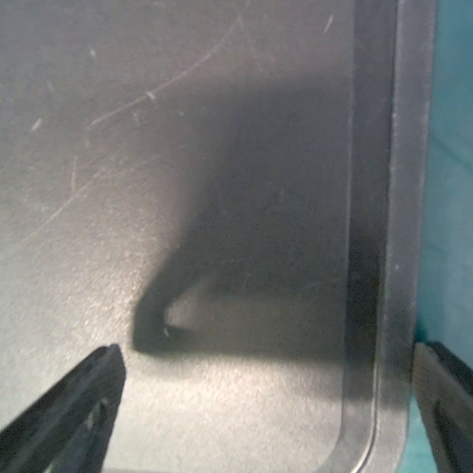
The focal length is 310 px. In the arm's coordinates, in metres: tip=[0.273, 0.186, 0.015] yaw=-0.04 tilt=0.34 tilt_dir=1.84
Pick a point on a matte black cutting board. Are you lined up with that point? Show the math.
Matte black cutting board: at (56, 170)
Spot straight below the gripper: (260, 366)
Offset right in the picture: about -0.064 m
Offset up in the picture: about 0.057 m
Picture right, in the arm's axes = (cos(yaw), sin(yaw)) = (cos(-0.04), sin(-0.04)) = (0.999, -0.040)
Picture up, in the arm's axes = (-sin(yaw), cos(yaw)) = (0.040, 0.999)
Move = offset right * picture right + offset up * picture up = -0.064 * (0.999, -0.040) + 0.057 * (0.040, 0.999) = (-0.062, 0.060) m
Target = tip + move = (0.273, 0.186) + (-0.062, 0.060) = (0.211, 0.246) m
Distance to move = sqrt((-0.062)^2 + 0.060^2) = 0.086 m
Lined up (within 0.02 m)? 0.086 >= 0.02, so no
